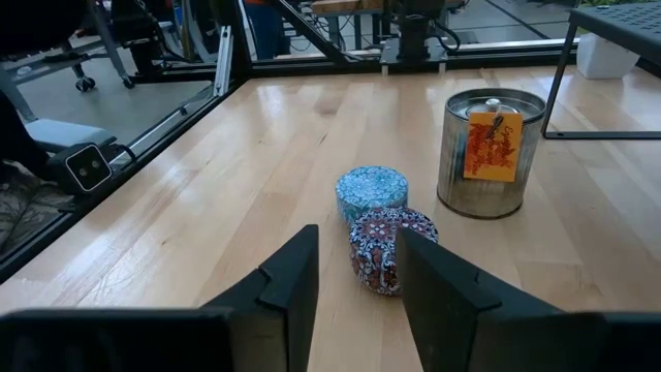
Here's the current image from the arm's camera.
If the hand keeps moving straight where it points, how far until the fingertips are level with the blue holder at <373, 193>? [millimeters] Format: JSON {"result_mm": 161}
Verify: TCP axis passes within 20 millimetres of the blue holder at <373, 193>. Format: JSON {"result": false}
